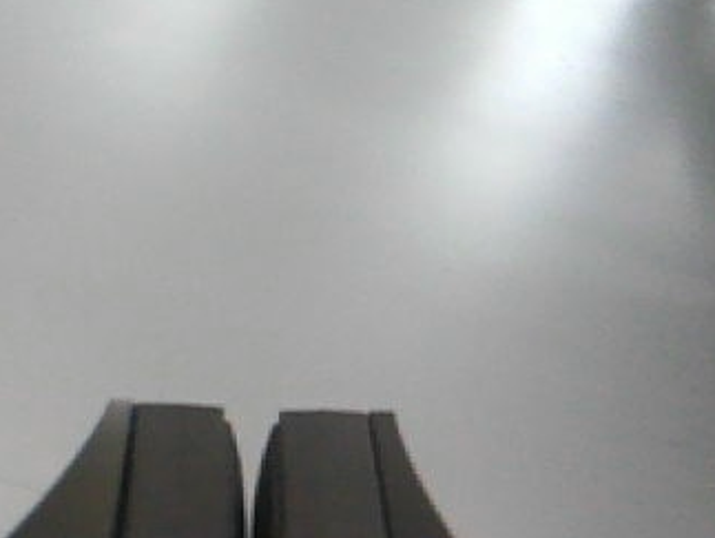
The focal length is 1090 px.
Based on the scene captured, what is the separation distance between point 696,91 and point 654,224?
1.839 feet

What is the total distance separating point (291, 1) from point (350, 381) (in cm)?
101.0

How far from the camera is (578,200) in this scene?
200.8 cm

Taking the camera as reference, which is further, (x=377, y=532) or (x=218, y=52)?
(x=218, y=52)

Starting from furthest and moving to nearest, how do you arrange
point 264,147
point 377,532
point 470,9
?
point 470,9 > point 264,147 > point 377,532

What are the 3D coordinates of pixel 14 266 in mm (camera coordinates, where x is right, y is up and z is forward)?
(-471, 2, 1463)

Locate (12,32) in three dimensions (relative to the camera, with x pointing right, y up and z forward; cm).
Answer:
(-60.5, 41.8, 186.2)

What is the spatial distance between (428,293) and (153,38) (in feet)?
2.423

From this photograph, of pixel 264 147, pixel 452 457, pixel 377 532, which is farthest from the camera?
pixel 264 147

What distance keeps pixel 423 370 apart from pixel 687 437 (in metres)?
0.389

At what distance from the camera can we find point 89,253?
1.523m

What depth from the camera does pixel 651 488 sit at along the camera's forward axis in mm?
1539

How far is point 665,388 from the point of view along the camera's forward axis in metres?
1.702

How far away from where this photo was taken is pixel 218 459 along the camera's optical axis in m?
0.107

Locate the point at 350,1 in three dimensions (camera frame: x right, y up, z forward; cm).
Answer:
(-1.3, 55.4, 226.6)

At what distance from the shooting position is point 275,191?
174.3 centimetres

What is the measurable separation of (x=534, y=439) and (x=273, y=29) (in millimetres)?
985

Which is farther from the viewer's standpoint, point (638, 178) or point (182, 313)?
point (638, 178)

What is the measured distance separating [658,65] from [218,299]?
1373 mm

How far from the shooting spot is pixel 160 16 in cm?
204.8

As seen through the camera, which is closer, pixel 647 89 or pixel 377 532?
pixel 377 532

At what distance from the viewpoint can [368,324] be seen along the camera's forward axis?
5.215 feet

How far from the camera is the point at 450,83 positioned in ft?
7.050
